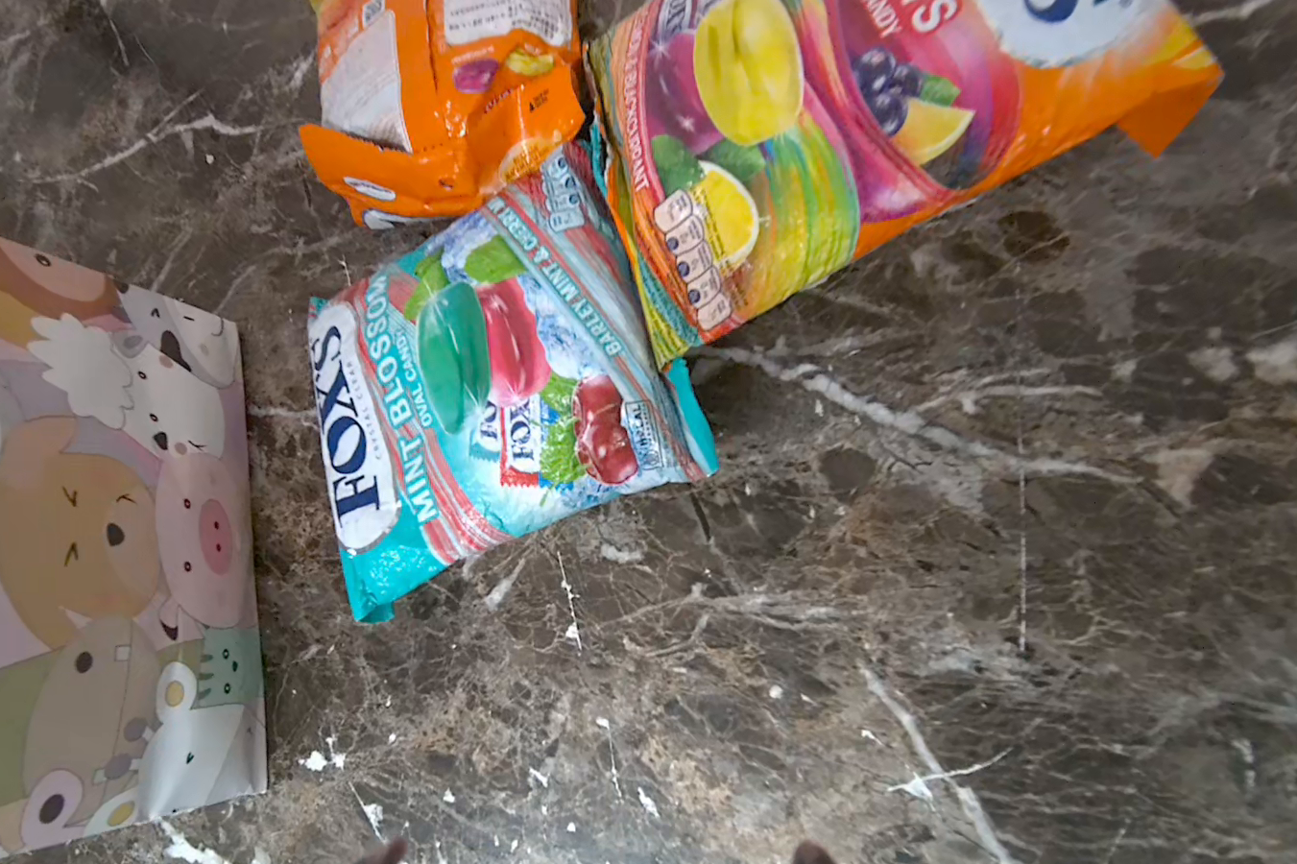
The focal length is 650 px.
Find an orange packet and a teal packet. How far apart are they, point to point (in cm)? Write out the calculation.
Orange packet: pixel (448, 37), depth: about 23.4 cm
Teal packet: pixel (499, 410), depth: about 21.3 cm
Difference in the image plane: about 13.2 cm
Depth difference = 23.4 - 21.3 = 2.1 cm
Distance = sqrt(difference in the image plane^2 + depth difference^2) = sqrt(13.2^2 + 2.1^2) = 13.4 cm
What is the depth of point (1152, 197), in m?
0.186
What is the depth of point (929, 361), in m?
0.203
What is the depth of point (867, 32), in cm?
17.7
